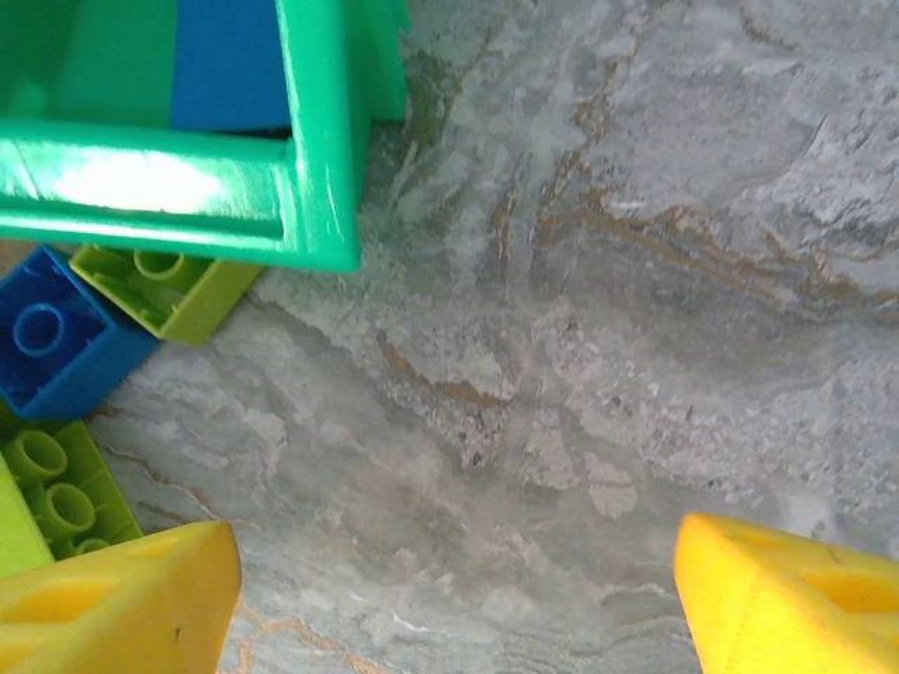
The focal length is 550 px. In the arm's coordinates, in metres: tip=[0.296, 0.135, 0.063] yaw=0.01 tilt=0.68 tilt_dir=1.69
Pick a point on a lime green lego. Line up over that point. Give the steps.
Lime green lego: pixel (63, 509)
Going straight down, the gripper lands at: (474, 518)
Gap right in the picture ≈ -0.099 m
Gap up in the picture ≈ 0.005 m
Picture right, in the arm's axes = (cos(yaw), sin(yaw)) = (cos(0.01), sin(0.01)) = (1.000, 0.010)
Picture up, in the arm's axes = (-sin(yaw), cos(yaw)) = (-0.010, 1.000)
Move = gap right * picture right + gap up * picture up = -0.099 * (1.000, 0.010) + 0.005 * (-0.010, 1.000) = (-0.099, 0.004) m
New position = tip + move = (0.296, 0.135) + (-0.099, 0.004) = (0.197, 0.139) m
Distance to move = sqrt((-0.099)^2 + 0.004^2) = 0.099 m
Lined up before the move (within 0.02 m)? 0.099 >= 0.02, so no
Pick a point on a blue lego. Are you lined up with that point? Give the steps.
Blue lego: pixel (70, 347)
Going straight down, the gripper lands at: (474, 518)
Gap right in the picture ≈ -0.098 m
Gap up in the picture ≈ 0.044 m
Picture right, in the arm's axes = (cos(yaw), sin(yaw)) = (cos(0.01), sin(0.01)) = (1.000, 0.010)
Picture up, in the arm's axes = (-sin(yaw), cos(yaw)) = (-0.010, 1.000)
Move = gap right * picture right + gap up * picture up = -0.098 * (1.000, 0.010) + 0.044 * (-0.010, 1.000) = (-0.098, 0.043) m
New position = tip + move = (0.296, 0.135) + (-0.098, 0.043) = (0.198, 0.178) m
Distance to move = sqrt((-0.098)^2 + 0.043^2) = 0.107 m
Lined up (within 0.02 m)? 0.107 >= 0.02, so no
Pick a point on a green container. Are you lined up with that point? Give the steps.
Green container: pixel (92, 172)
Going straight down, the gripper lands at: (474, 518)
Gap right in the picture ≈ -0.079 m
Gap up in the picture ≈ 0.078 m
Picture right, in the arm's axes = (cos(yaw), sin(yaw)) = (cos(0.01), sin(0.01)) = (1.000, 0.010)
Picture up, in the arm's axes = (-sin(yaw), cos(yaw)) = (-0.010, 1.000)
Move = gap right * picture right + gap up * picture up = -0.079 * (1.000, 0.010) + 0.078 * (-0.010, 1.000) = (-0.080, 0.077) m
New position = tip + move = (0.296, 0.135) + (-0.080, 0.077) = (0.216, 0.212) m
Distance to move = sqrt((-0.080)^2 + 0.077^2) = 0.111 m
Lined up (within 0.02 m)? 0.111 >= 0.02, so no
